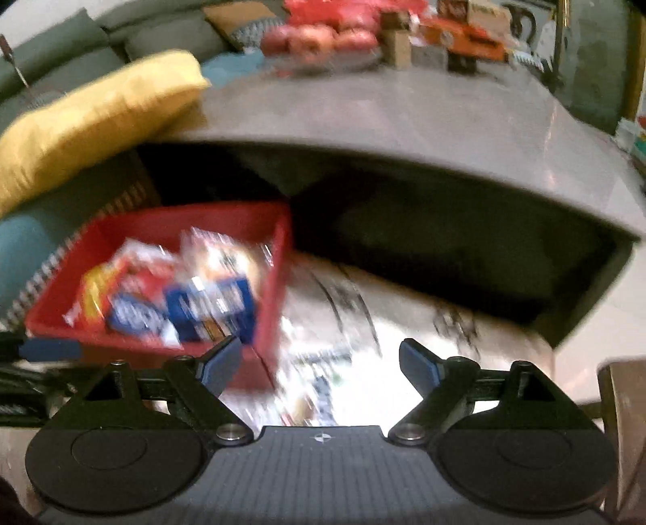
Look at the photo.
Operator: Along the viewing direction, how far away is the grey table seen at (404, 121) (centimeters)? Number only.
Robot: 25.8
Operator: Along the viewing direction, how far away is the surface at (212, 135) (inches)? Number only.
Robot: 11.3
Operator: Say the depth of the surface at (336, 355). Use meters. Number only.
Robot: 0.268
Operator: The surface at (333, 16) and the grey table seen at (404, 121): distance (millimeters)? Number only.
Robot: 436
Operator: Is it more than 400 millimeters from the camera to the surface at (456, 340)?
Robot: nope
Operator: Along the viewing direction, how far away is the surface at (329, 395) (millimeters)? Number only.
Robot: 239
